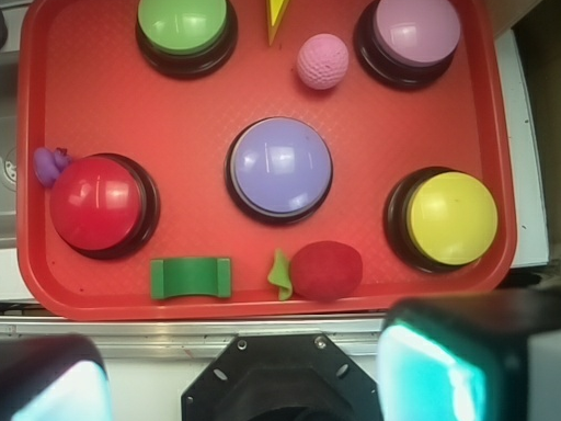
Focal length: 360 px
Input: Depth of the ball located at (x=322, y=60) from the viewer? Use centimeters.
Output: around 28 centimeters
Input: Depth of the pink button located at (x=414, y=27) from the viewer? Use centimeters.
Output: around 29 centimeters
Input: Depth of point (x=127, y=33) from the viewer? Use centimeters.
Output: around 31 centimeters
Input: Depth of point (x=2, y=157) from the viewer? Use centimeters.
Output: around 29 centimeters
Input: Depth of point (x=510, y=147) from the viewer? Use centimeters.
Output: around 34 centimeters
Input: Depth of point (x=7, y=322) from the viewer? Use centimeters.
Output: around 27 centimeters
